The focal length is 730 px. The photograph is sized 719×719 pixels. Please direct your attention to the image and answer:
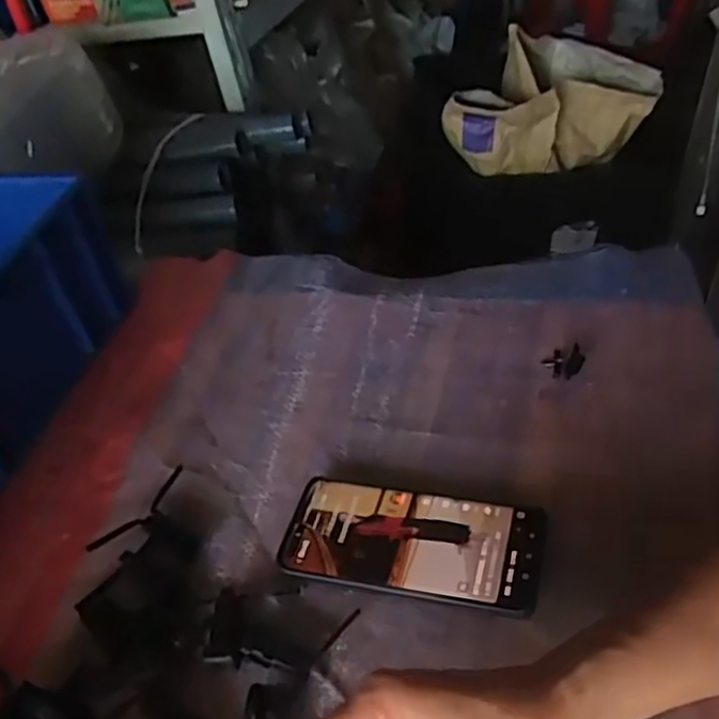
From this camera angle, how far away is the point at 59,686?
41.3cm

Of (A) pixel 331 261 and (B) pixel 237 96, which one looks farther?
(B) pixel 237 96

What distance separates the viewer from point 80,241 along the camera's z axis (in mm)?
650

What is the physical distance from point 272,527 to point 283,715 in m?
0.143

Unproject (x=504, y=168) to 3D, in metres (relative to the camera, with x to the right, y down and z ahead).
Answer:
(0.245, -0.312, 1.236)

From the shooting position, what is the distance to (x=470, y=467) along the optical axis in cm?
50.9

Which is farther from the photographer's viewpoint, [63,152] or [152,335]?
[63,152]

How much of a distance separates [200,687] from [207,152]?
25.86 inches

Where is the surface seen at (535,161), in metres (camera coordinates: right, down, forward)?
(0.301, -0.328, 1.251)

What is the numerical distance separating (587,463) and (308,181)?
84.2cm

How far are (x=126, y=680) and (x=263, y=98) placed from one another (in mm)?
949

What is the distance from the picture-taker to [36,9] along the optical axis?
3.826ft

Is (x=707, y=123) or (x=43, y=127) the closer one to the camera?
(x=43, y=127)

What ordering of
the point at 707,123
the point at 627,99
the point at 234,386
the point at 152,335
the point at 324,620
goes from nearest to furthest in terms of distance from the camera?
the point at 324,620 < the point at 234,386 < the point at 152,335 < the point at 627,99 < the point at 707,123

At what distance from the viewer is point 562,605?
409mm

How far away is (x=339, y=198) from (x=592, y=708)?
1.086m

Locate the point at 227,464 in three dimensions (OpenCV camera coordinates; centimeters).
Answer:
(-9.8, 8.0, 54.8)

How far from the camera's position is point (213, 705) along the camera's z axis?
40.0 centimetres

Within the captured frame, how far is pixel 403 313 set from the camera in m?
0.654

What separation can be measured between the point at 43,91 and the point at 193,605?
668 millimetres

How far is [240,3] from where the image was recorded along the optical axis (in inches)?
40.56

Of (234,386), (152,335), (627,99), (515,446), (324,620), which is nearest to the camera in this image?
(324,620)

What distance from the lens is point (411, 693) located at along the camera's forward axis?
0.280 meters
